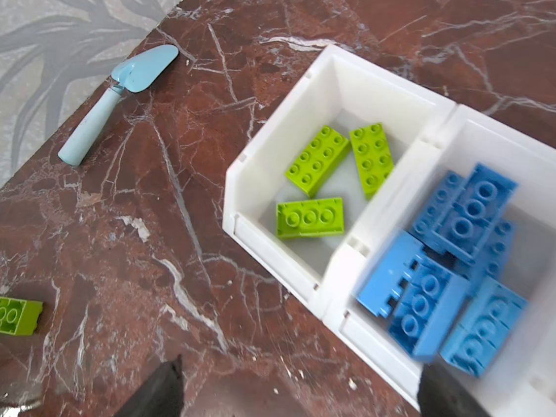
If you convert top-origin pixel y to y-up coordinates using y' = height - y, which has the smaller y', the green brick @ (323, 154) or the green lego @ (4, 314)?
the green lego

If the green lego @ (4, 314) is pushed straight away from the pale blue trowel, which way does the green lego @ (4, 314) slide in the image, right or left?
left

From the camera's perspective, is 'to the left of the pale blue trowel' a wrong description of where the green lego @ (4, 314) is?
no

